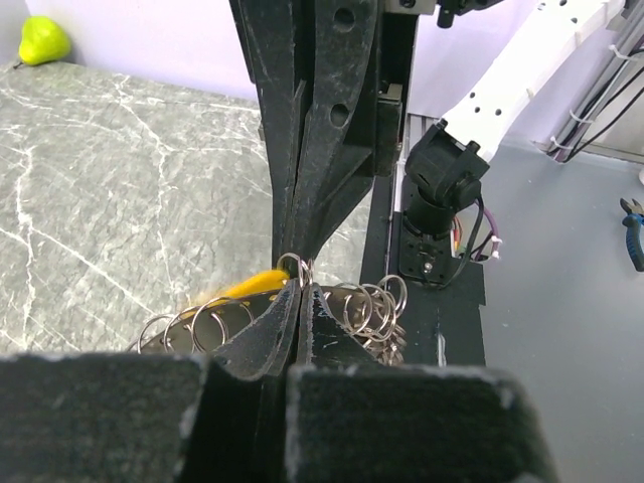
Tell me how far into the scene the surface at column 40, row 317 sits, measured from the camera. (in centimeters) Somewhere near 41.2cm.
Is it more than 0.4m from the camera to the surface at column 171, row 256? Yep
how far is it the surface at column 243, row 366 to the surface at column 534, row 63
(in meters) My estimate is 0.446m.
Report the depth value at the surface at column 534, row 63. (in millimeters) That's 394mm.
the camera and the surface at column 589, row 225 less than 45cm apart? Nope
